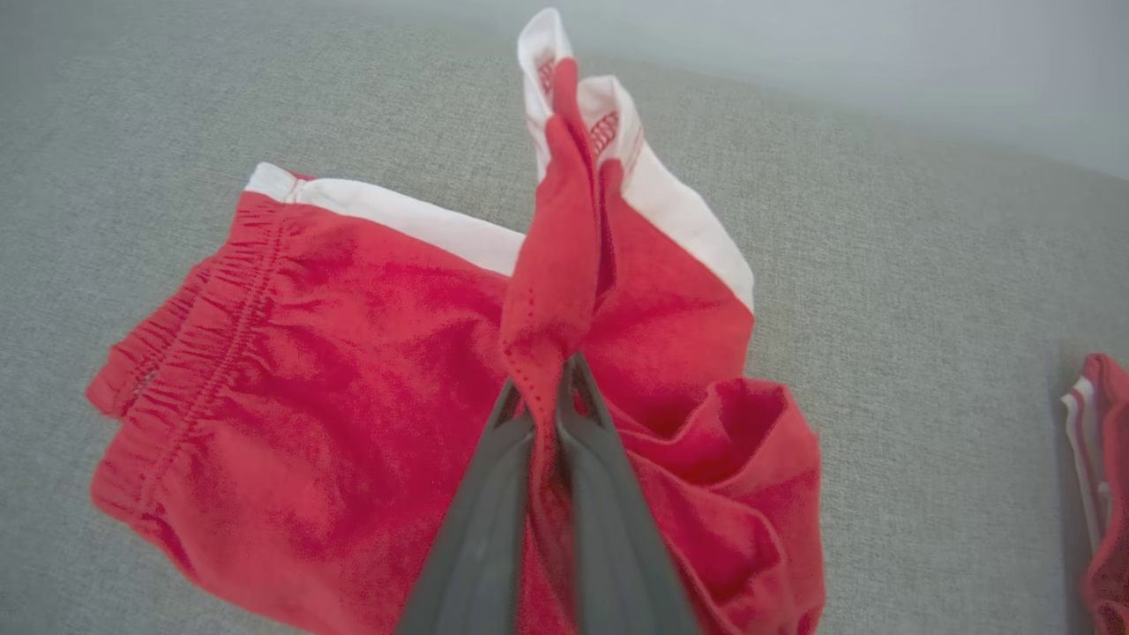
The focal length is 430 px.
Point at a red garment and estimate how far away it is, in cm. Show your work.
Location: (300, 386)
Edge pixels: (142, 324), (751, 322)
Size in the image = √((751 − 142)² + (324 − 322)²) = 609 px
True size ≈ 23.3 cm
Depth = focal length × true size / size in the image = 430 × 23.3 / 609 = 16.5 cm
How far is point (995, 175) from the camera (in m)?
0.231
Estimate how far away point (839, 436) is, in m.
0.172
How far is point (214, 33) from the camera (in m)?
0.233
